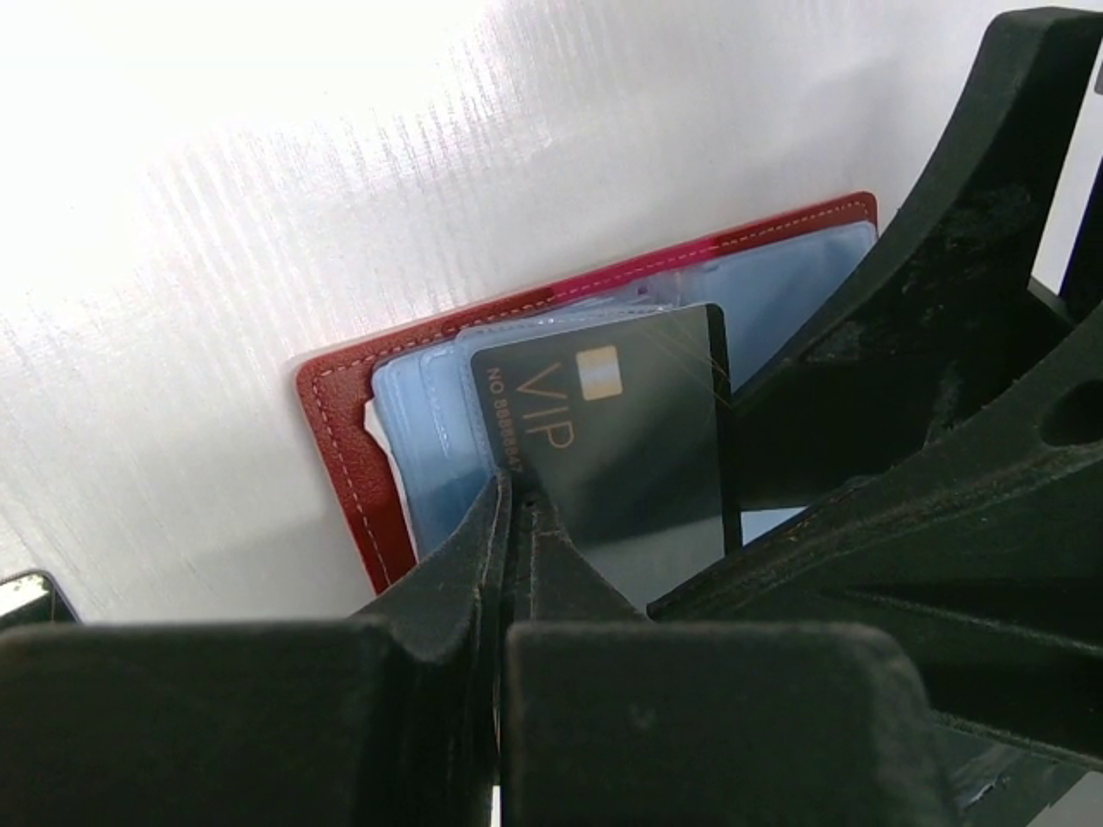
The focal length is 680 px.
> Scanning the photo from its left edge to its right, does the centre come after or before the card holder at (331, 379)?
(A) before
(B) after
(B)
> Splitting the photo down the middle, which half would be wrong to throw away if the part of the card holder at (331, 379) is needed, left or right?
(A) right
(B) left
(B)
